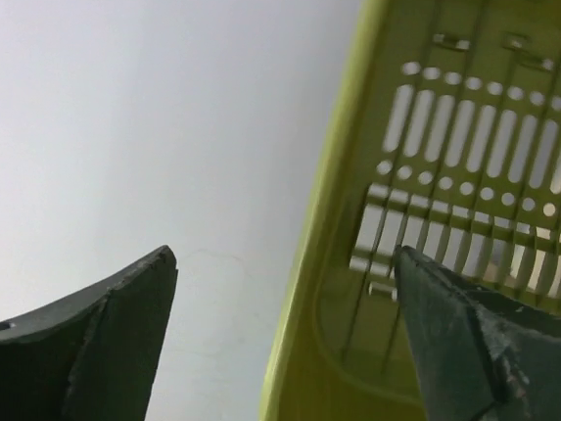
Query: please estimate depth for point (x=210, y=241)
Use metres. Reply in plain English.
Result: Point (x=210, y=241) appears at a camera distance of 0.460 m.
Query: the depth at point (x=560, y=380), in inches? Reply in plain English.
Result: The estimated depth of point (x=560, y=380) from the camera is 2.3 in.
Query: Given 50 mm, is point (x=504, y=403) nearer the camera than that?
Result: no
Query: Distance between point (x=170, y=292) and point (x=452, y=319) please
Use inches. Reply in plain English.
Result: Taking depth into account, point (x=170, y=292) and point (x=452, y=319) are 3.8 in apart.
